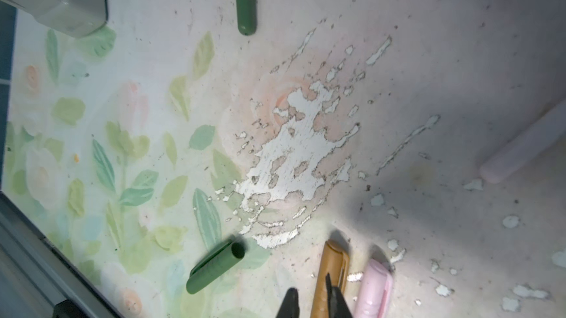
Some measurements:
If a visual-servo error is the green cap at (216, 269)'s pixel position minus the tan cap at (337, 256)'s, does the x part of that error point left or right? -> left
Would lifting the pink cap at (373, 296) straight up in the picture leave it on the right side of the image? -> yes
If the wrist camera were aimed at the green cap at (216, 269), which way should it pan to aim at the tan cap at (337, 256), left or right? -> right
